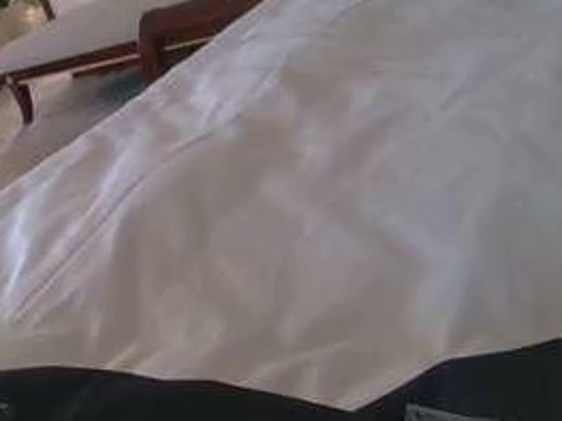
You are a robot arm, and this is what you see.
- pixel (110, 176) farther than pixel (48, 242) by: 110 millimetres
- pixel (524, 377) or pixel (37, 20) in front: pixel (524, 377)
- pixel (268, 308) or pixel (26, 110) farther away: pixel (26, 110)
- pixel (154, 385) observed depth: 375 millimetres
